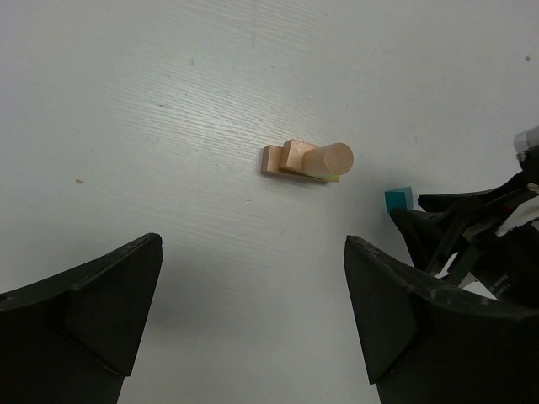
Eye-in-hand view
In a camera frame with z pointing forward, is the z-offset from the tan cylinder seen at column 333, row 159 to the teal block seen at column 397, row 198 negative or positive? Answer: Positive.
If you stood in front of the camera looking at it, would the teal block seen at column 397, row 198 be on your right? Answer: No.
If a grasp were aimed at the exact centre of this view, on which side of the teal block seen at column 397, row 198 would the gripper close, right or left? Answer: Left.
